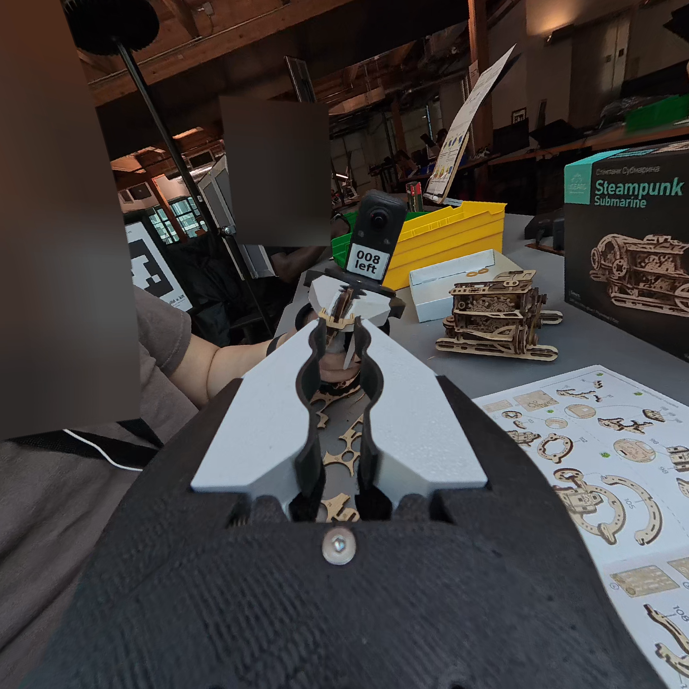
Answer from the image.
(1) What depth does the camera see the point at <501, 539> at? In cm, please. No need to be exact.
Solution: 5 cm.
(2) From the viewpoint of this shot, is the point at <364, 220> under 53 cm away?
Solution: Yes.
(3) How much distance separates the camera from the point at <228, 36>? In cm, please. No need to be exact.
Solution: 381 cm.
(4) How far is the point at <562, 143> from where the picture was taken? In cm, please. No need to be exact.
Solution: 201 cm.
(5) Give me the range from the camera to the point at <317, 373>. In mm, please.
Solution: 108 mm.
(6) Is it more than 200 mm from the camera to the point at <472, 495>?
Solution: No.
